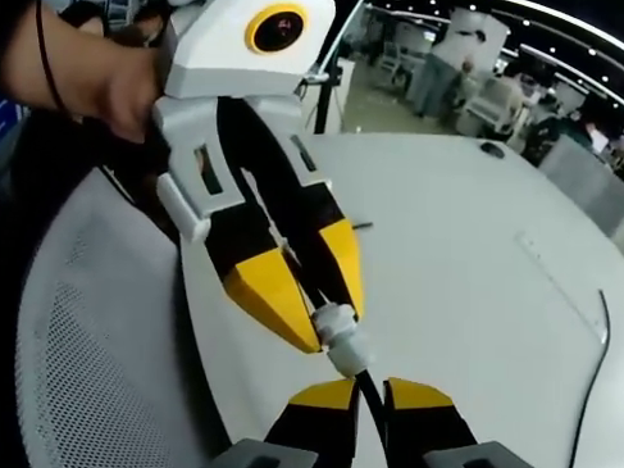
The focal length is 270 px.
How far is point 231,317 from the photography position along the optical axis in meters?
0.28

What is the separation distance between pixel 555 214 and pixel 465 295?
561mm

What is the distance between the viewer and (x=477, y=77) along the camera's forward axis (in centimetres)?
247.9

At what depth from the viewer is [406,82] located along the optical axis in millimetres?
3860

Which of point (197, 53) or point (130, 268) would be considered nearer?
point (197, 53)

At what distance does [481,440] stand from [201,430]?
0.29m

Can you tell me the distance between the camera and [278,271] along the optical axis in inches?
4.14

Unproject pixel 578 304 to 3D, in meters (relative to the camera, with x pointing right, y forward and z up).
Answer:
(0.509, 0.321, -0.134)

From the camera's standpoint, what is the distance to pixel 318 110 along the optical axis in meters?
0.74

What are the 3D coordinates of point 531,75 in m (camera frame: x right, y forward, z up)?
(2.630, 2.154, 2.136)

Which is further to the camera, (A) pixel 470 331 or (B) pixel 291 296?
(A) pixel 470 331

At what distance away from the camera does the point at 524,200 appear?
0.57 metres

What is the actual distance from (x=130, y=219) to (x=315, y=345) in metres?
0.28

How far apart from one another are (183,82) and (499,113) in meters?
3.12

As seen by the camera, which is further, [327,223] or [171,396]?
[171,396]

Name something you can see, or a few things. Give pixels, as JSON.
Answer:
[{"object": "mesh chair", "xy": [95, 367]}, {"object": "cable gland", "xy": [340, 337]}, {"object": "thin black cable", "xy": [372, 399]}]

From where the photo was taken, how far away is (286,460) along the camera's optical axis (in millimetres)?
47

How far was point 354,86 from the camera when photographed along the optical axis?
380.8 centimetres
